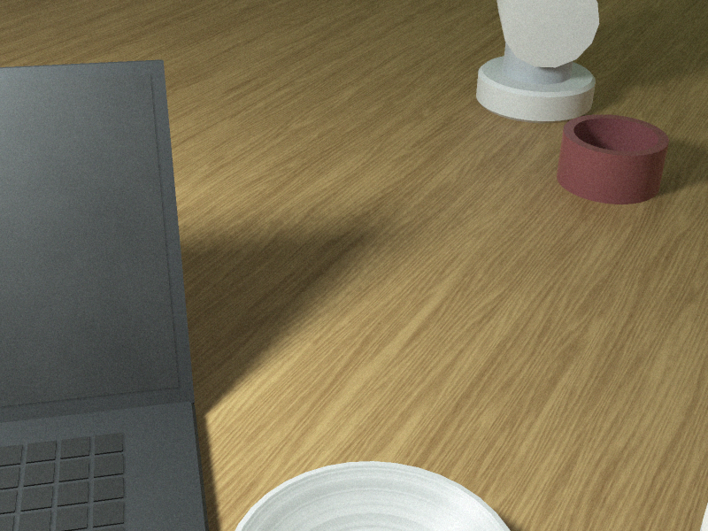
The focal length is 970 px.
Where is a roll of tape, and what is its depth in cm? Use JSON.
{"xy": [608, 166], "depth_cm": 85.5}
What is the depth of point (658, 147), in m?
0.864
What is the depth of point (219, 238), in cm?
80.2
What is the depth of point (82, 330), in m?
0.592
